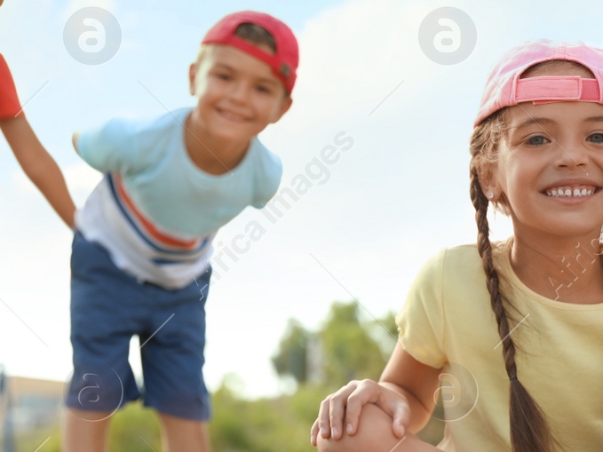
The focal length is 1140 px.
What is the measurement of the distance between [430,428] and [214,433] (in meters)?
4.74

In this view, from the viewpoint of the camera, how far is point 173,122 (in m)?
2.44

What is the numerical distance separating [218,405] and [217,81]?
1255 cm

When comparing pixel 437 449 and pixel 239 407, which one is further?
pixel 239 407

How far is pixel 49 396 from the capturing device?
56.7 feet

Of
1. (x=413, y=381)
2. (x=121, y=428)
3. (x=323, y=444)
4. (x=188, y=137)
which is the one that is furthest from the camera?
(x=121, y=428)

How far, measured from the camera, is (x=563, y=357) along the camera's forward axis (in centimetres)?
161

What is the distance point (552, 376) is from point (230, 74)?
965 mm

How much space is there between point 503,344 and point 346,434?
0.32 metres

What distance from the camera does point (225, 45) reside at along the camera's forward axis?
7.34 ft

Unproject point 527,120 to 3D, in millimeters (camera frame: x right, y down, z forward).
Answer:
(308, -145, 1572)

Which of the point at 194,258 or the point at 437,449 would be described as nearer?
the point at 437,449

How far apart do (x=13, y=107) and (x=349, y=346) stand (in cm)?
1226

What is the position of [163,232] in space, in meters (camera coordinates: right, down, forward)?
(-0.30, 0.01, 2.49)

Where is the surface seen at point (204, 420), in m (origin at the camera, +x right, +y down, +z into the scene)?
(-0.22, 0.44, 2.58)

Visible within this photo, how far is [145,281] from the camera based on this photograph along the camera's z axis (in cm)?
256

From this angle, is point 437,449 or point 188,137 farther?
point 188,137

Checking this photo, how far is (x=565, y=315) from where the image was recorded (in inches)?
63.8

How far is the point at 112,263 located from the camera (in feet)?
8.33

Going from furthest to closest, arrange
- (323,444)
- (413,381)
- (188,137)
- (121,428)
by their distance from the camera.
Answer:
(121,428) → (188,137) → (413,381) → (323,444)

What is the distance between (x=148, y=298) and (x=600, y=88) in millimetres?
1303

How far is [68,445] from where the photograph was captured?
2443 millimetres

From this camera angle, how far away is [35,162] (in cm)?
232
